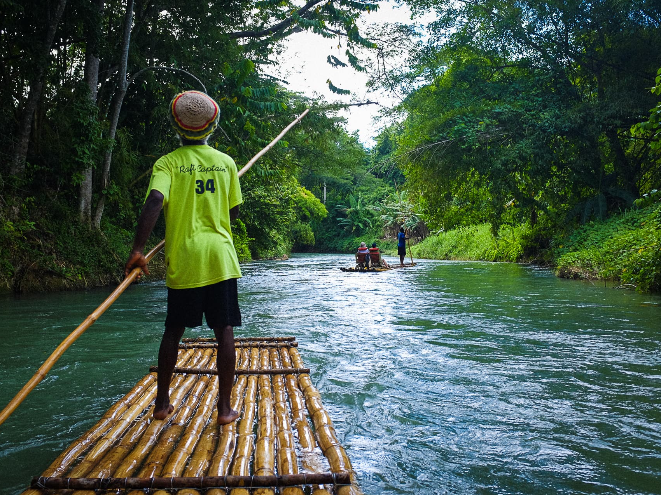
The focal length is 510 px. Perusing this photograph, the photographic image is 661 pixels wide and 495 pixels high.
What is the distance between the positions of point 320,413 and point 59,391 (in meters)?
1.86

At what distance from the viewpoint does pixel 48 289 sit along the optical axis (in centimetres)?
904

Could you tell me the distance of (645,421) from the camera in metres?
2.75

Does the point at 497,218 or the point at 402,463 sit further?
the point at 497,218

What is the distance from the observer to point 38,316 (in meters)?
6.14

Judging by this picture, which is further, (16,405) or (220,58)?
(220,58)

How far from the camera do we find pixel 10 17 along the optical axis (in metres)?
8.44

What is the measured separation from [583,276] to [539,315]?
610 cm

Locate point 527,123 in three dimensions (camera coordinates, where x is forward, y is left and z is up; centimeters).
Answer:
(1389, -529, 334)

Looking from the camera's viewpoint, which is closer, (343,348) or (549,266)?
(343,348)

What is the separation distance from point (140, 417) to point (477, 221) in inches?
841

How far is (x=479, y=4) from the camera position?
14.4 m

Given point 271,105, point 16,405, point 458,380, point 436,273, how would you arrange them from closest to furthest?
point 16,405, point 458,380, point 271,105, point 436,273

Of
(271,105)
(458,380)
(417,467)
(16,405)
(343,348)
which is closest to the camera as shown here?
(16,405)

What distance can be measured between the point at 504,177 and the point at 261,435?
13774 millimetres

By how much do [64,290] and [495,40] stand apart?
12.7m

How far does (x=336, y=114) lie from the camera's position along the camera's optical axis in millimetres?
15317

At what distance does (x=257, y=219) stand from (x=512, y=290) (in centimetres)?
1225

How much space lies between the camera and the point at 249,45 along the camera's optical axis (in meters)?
12.6

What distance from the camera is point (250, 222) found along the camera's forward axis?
19658 mm

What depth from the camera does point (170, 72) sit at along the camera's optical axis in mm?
11587

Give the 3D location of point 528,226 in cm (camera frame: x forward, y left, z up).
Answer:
(1883, -723, 78)

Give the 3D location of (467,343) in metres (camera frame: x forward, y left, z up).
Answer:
(4.79, -1.27, -0.89)
